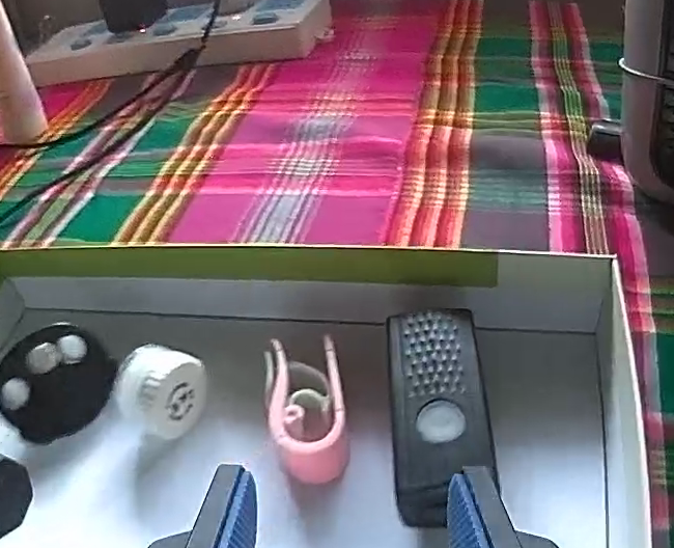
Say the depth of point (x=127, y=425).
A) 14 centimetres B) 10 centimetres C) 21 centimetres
C
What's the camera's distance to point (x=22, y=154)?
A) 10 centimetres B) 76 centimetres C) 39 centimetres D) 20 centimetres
C
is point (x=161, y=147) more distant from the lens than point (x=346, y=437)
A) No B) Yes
B
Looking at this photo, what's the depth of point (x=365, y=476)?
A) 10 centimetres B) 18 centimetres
B
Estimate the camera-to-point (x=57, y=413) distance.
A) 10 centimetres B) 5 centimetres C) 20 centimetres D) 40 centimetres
C
